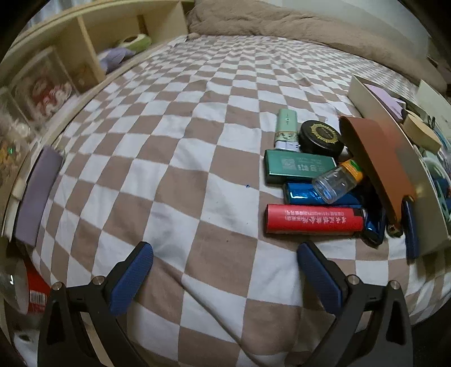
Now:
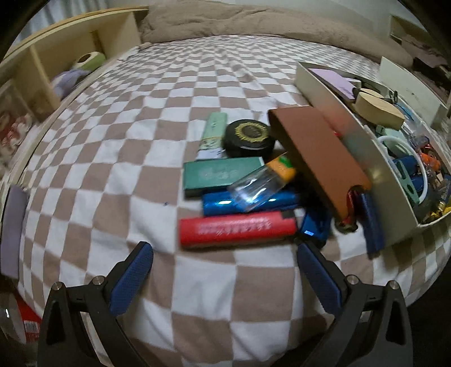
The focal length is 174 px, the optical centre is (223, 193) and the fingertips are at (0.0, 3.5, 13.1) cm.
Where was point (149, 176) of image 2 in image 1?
[226, 156]
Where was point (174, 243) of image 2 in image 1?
[257, 226]
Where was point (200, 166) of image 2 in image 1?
[282, 156]
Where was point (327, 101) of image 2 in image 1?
[380, 117]
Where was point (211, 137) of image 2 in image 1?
[287, 131]
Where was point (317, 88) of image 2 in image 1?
[372, 104]
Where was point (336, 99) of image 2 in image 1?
[391, 117]
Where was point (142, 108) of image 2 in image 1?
[206, 91]
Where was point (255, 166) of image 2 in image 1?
[331, 164]
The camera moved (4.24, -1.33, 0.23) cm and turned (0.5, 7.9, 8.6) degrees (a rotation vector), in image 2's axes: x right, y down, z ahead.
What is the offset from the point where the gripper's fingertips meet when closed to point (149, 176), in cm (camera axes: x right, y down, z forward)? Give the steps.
In image 1: (226, 156)
Lens distortion: too large to triangulate
Depth by eye ≈ 14.3 cm
Right of the camera ≈ -6.5 cm
Down from the camera ≈ -1.5 cm
Offset = (right, down, depth) - fingertips = (-6.5, -1.5, 14.3) - (0.0, 3.5, 13.1) = (-6.5, -5.0, 1.2) cm
Would closing now pinch that exact spot? no
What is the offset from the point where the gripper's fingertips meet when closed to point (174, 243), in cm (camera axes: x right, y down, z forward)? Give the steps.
In image 1: (257, 226)
Lens distortion: small
Corrected for the turn = (257, 226) rotated by (-0.5, -7.9, -8.6) degrees = (237, 223)
Parallax in x = 237 - 174 = 63 px
Pixels from centre = 237 - 223 = 14 px
Depth = (focal length * move right - pixels from centre * move ahead) / parallax = (174 * 4.24 - 14 * 0.23) / 63 = (737.76 - 3.22) / 63 = 734.54 / 63 = 11.7 cm
Right of the camera ≈ -3.5 cm
Down from the camera ≈ 3.5 cm
Offset = (right, down, depth) - fingertips = (-3.5, 3.5, 11.7) - (0.0, 3.5, 13.1) = (-3.5, 0.0, -1.4) cm
Would closing now pinch that exact spot? maybe
